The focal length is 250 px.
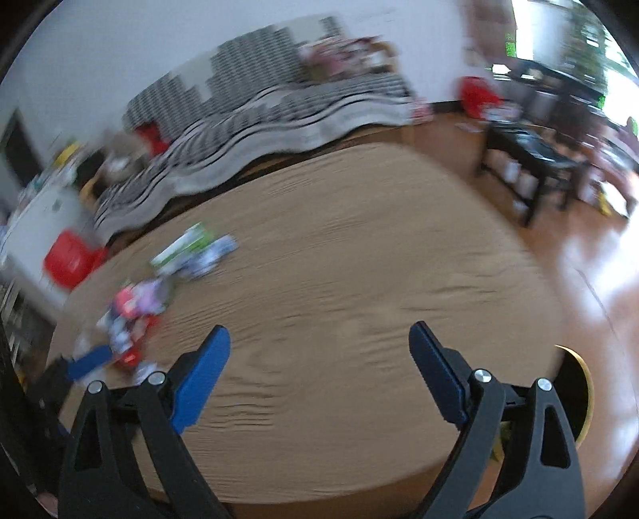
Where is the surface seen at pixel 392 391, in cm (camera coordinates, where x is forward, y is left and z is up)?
(18.3, -6.2, -11.2)

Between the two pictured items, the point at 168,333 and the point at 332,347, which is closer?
the point at 332,347

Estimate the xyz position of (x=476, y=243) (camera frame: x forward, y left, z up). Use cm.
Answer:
(25.1, -18.7, 2.1)

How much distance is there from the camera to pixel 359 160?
432 mm

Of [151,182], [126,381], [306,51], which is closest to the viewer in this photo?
[126,381]

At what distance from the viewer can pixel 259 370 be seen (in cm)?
22.7

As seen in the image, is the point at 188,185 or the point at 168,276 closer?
the point at 168,276

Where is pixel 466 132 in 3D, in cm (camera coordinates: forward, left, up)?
(128.6, -99.9, 88.1)

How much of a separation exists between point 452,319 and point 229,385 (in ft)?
0.772

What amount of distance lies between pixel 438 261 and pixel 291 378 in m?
0.199

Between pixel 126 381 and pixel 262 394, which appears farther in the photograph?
pixel 126 381

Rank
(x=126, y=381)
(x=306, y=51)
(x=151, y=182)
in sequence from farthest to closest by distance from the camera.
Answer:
(x=306, y=51) → (x=151, y=182) → (x=126, y=381)

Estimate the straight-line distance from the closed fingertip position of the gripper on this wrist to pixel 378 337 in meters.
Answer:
0.110

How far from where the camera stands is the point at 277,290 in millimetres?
287

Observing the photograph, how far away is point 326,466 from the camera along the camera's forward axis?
0.498 ft

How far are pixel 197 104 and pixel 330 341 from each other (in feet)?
4.843

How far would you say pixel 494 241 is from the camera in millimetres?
245

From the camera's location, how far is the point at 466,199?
29.9cm

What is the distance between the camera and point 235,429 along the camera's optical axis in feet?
0.617

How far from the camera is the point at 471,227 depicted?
268 mm

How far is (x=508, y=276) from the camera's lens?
0.213m

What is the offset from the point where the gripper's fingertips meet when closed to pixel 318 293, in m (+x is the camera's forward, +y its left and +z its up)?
(0.139, 0.003, 0.001)

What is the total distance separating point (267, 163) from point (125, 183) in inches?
30.60

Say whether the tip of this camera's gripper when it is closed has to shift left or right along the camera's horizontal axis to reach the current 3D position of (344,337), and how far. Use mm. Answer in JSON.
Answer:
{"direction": "right", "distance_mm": 22}

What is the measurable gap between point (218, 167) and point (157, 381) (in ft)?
3.149

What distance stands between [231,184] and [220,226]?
596 millimetres

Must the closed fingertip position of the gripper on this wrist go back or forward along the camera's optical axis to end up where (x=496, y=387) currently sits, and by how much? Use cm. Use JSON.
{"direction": "back", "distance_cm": 7.2}
